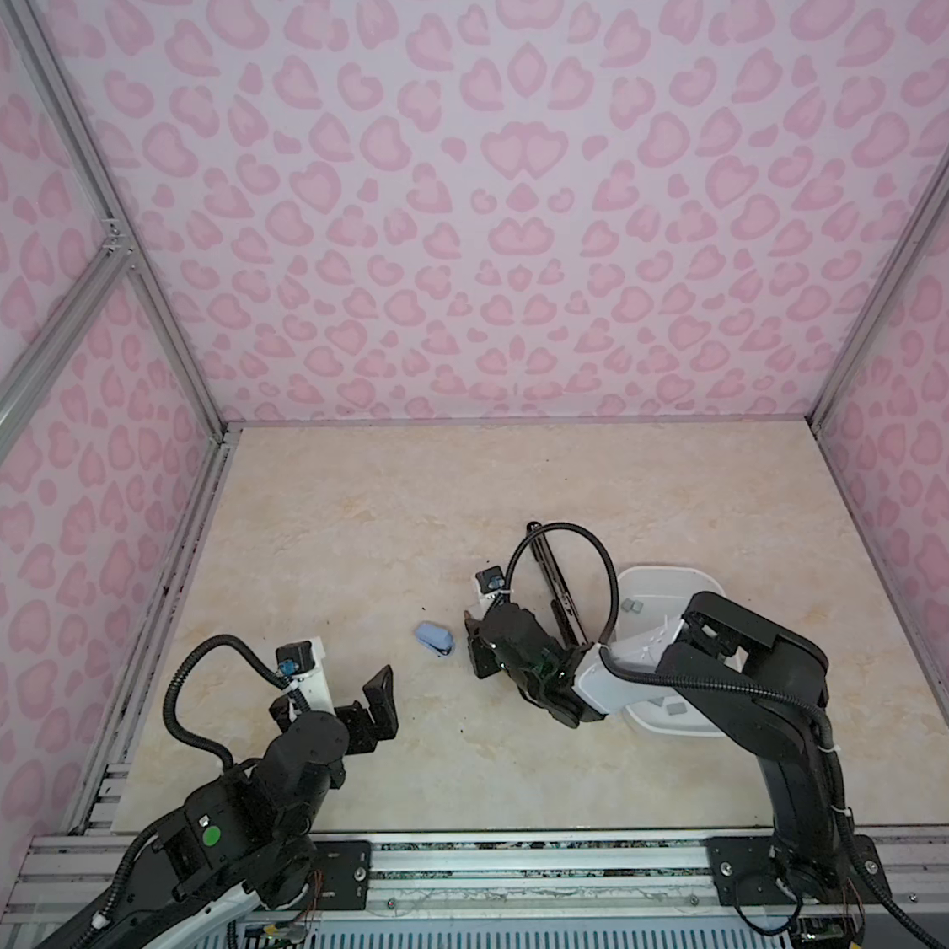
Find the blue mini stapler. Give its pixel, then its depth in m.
(440, 640), 0.915 m
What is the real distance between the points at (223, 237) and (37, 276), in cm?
26.9
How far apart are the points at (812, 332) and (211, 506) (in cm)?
111.7
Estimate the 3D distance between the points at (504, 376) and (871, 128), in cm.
65.5
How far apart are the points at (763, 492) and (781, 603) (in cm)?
22.6
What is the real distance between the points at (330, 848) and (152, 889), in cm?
27.2
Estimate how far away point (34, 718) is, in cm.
79.2
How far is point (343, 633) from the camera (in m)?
0.960
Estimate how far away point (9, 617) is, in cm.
75.7
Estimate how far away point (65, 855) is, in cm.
78.4
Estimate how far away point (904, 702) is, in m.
0.879
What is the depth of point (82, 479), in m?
0.885
